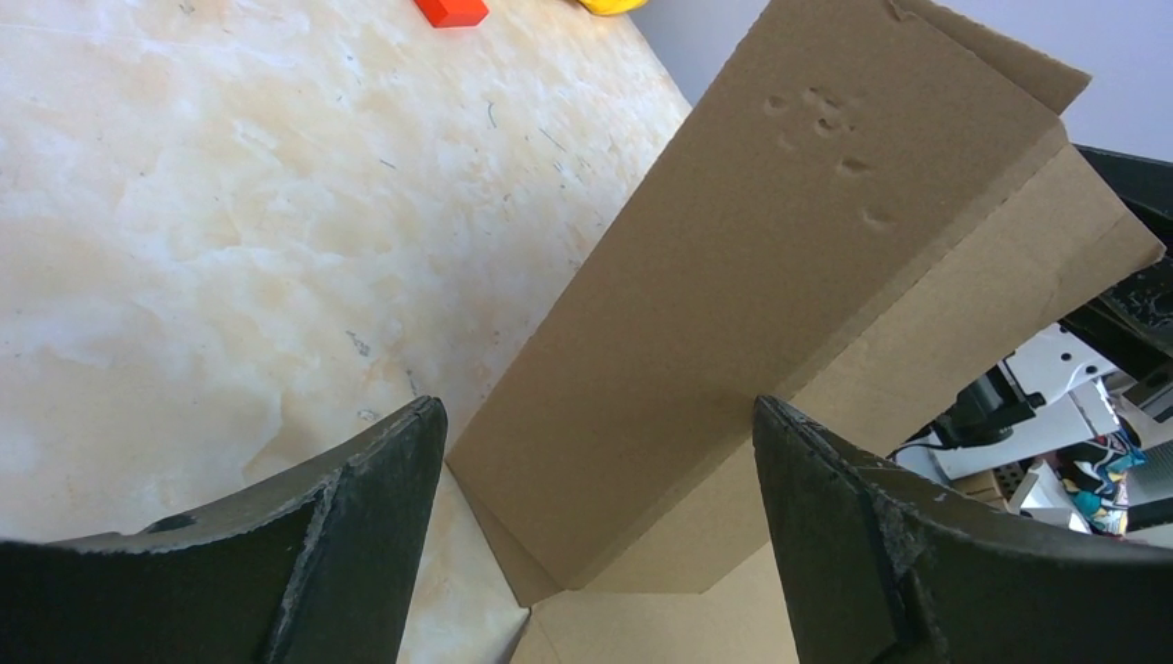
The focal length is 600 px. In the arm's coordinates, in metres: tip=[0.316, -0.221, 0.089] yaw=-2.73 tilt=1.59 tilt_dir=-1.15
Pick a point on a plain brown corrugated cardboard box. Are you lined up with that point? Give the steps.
Plain brown corrugated cardboard box: at (869, 222)
Spot straight below the gripper: (425, 510)
Gap right in the image ≈ 0.012 m
Gap up in the image ≈ 0.019 m
Image right, in the arm's axes = (cos(yaw), sin(yaw)) = (cos(-2.73), sin(-2.73)) = (-0.916, -0.400)
Image up, in the arm's axes = (-sin(yaw), cos(yaw)) = (0.400, -0.916)
Move = gap right × image right + gap up × image up = 0.012 × (-0.916, -0.400) + 0.019 × (0.400, -0.916) = (-0.003, -0.022) m
Goal = tip + move = (0.316, -0.221) + (-0.003, -0.022) = (0.313, -0.243) m
Length of the move = √((-0.003)² + (-0.022)²) = 0.022 m
Lined up (within 0.02 m)? 0.022 ≥ 0.02, so no
